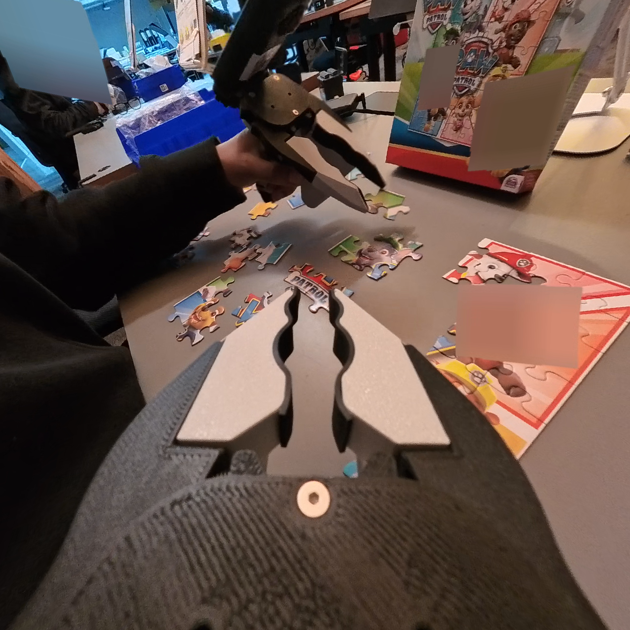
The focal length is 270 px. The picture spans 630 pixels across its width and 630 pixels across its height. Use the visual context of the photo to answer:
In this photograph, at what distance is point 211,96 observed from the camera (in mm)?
702

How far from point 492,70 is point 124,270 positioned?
18.04 inches

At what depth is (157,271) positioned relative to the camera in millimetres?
378

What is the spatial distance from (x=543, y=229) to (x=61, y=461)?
0.429 meters

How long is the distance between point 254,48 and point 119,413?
1.049ft

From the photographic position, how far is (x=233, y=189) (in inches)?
12.90

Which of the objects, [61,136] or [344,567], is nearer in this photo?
[344,567]

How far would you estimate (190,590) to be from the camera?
0.131 feet

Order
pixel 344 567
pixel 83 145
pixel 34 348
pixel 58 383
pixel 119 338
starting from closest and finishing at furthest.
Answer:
pixel 344 567 → pixel 58 383 → pixel 34 348 → pixel 119 338 → pixel 83 145

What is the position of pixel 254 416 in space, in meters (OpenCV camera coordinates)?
(-0.015, 0.026, 0.069)

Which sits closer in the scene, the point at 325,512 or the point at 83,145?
the point at 325,512

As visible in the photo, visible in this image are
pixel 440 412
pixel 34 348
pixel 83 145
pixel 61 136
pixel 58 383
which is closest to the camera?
pixel 440 412

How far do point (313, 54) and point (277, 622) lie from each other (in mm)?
4040

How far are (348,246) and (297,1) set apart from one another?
0.193 metres

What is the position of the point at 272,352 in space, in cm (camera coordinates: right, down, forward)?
(-1.4, 1.3, 9.0)

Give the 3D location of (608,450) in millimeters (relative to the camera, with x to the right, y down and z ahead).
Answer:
(158, 72, 143)

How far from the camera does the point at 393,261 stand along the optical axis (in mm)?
274

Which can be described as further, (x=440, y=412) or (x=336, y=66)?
(x=336, y=66)

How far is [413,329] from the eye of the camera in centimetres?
21.9

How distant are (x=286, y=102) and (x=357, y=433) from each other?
0.308 metres

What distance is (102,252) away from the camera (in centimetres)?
31.7

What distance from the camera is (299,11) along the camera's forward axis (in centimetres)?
20.3

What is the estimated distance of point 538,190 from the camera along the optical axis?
0.936 feet
